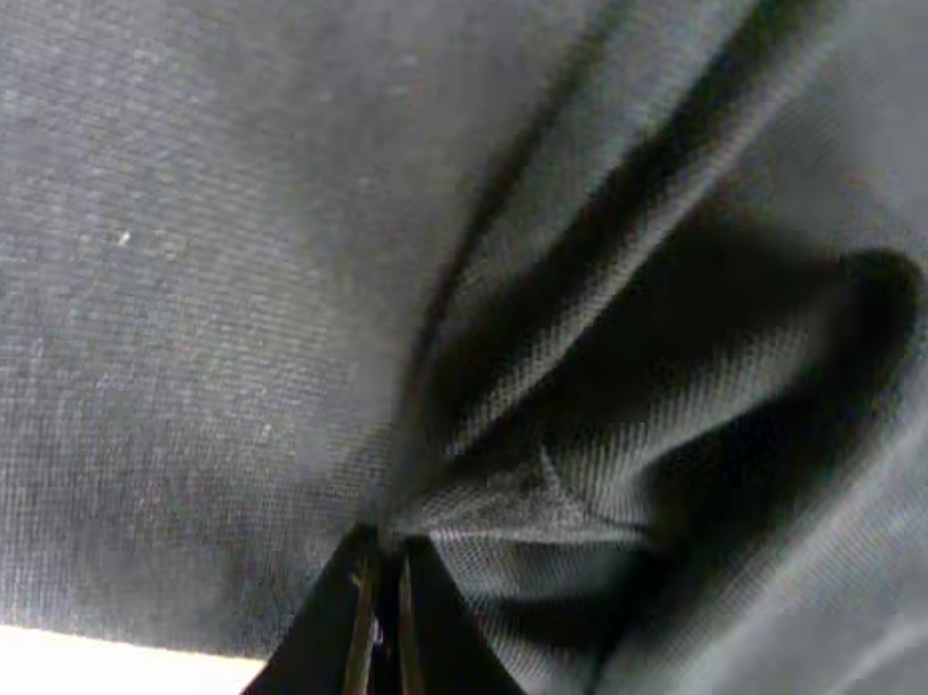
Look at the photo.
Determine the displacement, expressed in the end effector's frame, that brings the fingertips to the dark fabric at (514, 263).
0.7 in right; 1.6 in up; 0.8 in forward
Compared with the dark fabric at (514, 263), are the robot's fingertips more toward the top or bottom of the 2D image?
bottom
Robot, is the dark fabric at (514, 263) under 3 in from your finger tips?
yes
